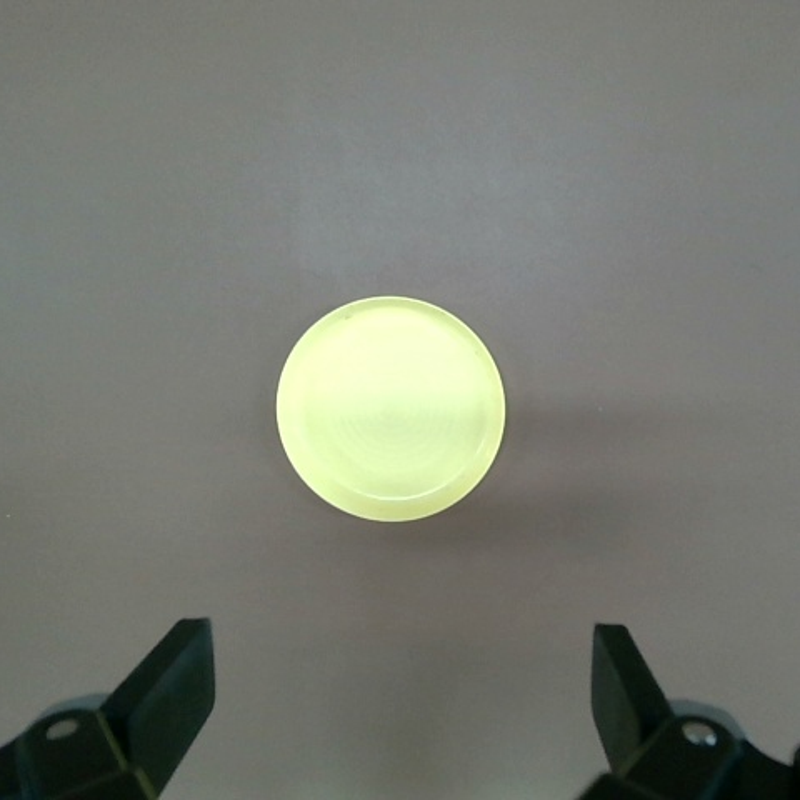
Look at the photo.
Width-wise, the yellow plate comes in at 187 mm.
